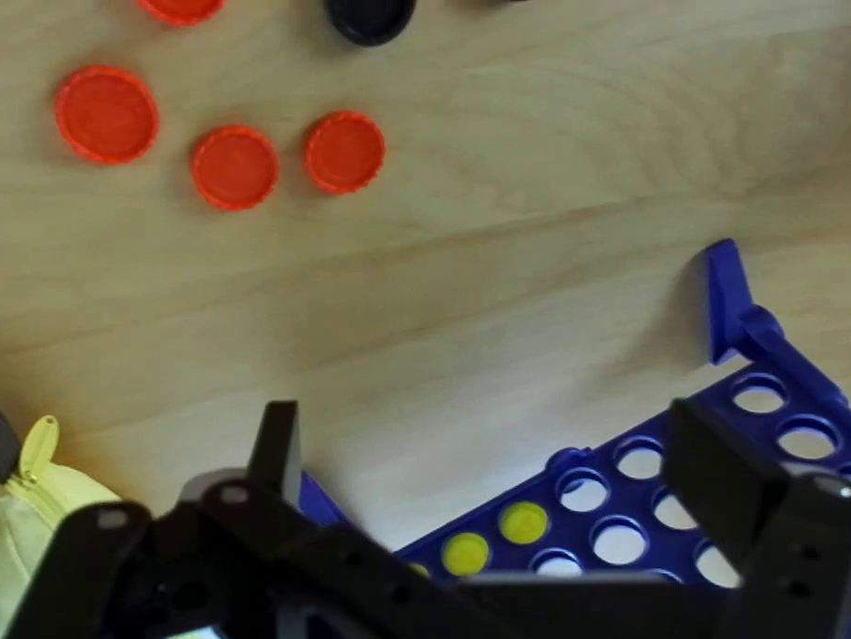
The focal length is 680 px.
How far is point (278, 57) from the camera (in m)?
0.237
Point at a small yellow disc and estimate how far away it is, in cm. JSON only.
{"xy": [467, 550], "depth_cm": 35.7}
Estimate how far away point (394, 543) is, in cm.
45.3
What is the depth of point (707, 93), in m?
0.303
